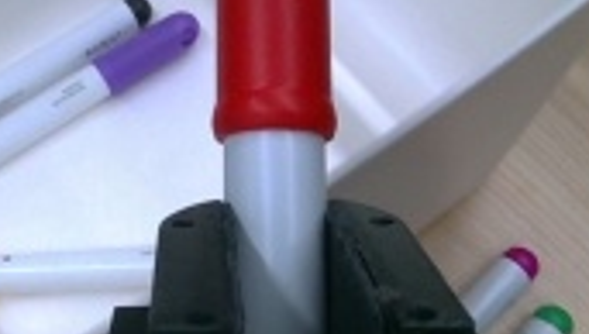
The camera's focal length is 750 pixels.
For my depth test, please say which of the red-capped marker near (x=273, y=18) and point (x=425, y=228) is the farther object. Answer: point (x=425, y=228)
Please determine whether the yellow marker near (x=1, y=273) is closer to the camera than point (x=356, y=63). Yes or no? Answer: yes
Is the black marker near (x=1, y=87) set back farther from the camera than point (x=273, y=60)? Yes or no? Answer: yes
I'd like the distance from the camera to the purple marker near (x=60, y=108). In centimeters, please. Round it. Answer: 29 centimeters
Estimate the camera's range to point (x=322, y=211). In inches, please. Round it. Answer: 4 inches
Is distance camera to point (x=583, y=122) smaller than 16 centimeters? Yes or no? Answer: no
